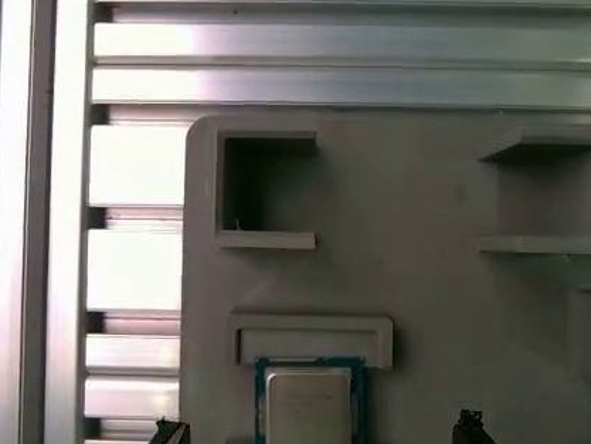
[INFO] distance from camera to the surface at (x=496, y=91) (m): 0.215
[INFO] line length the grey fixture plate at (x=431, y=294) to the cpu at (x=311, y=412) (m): 0.060
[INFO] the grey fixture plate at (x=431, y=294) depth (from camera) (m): 0.206
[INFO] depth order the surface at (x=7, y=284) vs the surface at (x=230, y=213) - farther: surface at (x=7, y=284)
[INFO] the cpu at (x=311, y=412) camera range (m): 0.191
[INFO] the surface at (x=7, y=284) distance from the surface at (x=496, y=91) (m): 0.202
